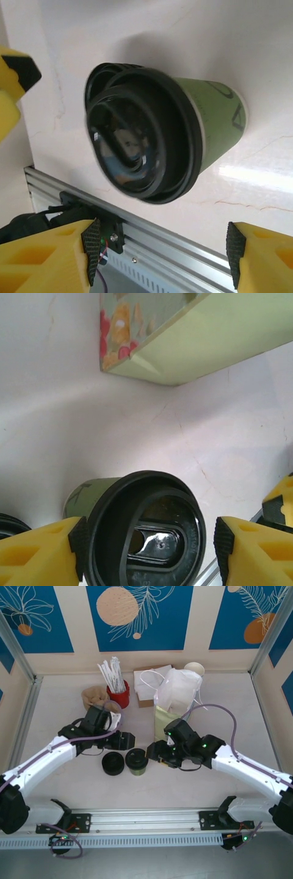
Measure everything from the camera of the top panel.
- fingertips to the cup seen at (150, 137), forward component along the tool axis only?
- 0.052 meters
